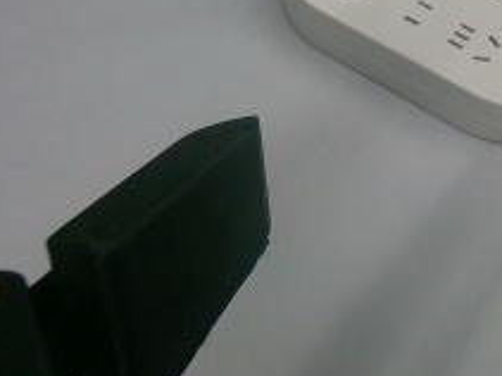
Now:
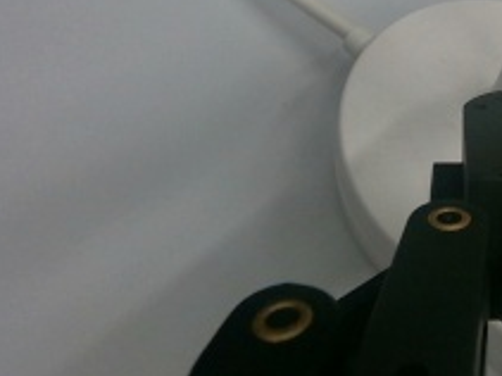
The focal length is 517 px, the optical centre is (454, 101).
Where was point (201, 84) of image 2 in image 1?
out of view
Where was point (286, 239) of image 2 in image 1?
[257, 34]
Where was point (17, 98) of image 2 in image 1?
out of view
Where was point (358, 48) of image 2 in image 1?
out of view
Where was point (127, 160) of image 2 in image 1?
[160, 2]
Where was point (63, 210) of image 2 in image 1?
[128, 26]
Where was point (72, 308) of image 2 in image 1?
[142, 66]
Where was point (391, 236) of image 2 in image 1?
[309, 4]
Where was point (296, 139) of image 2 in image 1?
out of view
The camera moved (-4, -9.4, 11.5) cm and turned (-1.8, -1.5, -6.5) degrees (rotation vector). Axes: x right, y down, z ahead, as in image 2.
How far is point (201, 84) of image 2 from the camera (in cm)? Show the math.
Same point in image 1: out of view, so can't triangulate
Depth ≈ 17.3 cm
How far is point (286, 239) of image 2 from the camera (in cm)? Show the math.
Same point in image 1: (257, 34)
Lens distortion: small
Corrected for the turn = (257, 34) rotated by (1.8, 1.5, 6.5) degrees = (281, -3)
Disparity in y = -3 - 239 = -242 px
Pixels from centre = -3 - 101 = -104 px
Depth = (focal length * move down - pixels from centre * move ahead) / disparity = (517 * (-9.4) - (-104) * 11.5) / (-242) = (-4859.8 - (-1196)) / (-242) = -3663.8 / (-242) = 15.1 cm
